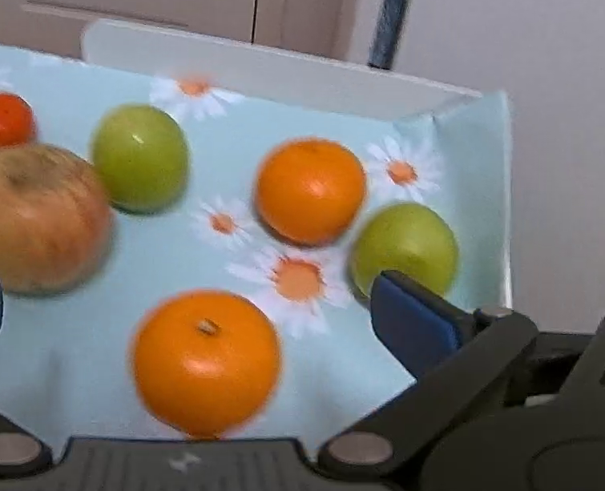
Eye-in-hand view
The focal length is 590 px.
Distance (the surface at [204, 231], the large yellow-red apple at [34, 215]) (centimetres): 10
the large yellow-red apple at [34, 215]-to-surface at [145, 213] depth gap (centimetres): 9
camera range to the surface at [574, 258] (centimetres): 60
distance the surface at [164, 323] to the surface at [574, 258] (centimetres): 51
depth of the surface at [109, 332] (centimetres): 27
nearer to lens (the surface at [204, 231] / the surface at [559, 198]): surface at [204, 231]
